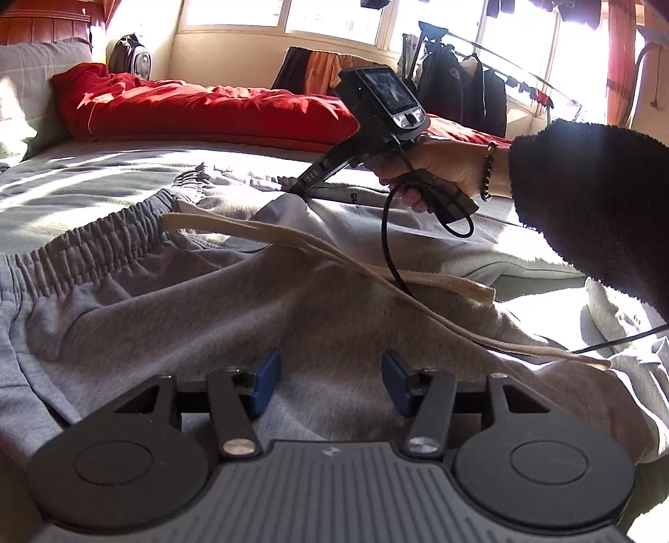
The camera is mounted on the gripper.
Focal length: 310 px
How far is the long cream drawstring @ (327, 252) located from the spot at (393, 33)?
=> 2537 mm.
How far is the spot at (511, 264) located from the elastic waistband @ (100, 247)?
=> 362 mm.
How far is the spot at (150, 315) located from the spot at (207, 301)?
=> 33 mm.
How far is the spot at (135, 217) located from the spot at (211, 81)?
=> 2311 mm.
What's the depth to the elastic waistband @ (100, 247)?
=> 150 mm.
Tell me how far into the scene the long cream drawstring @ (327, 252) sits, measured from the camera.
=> 200 mm.
